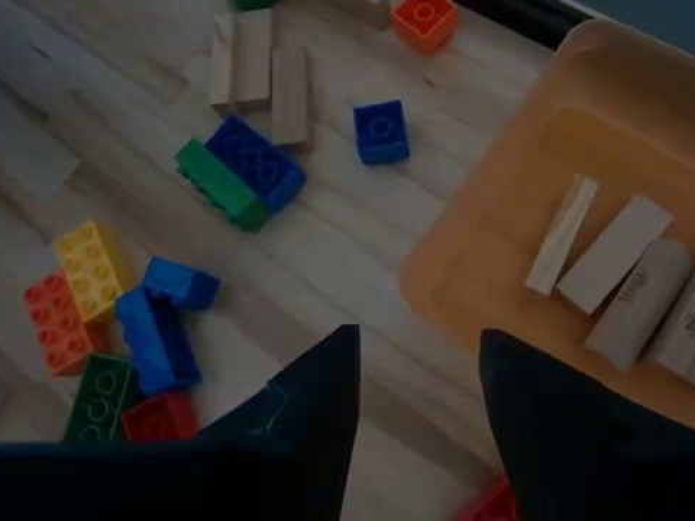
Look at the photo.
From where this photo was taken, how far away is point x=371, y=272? About 29.9 cm
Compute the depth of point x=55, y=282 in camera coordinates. About 31.8 cm
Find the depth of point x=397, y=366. About 28.2 cm
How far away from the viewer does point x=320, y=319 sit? About 29.9 cm
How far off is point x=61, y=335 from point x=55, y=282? About 3.5 cm
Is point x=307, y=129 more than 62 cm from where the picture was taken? No
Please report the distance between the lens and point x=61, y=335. About 31.1 cm
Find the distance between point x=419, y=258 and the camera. About 29.1 cm
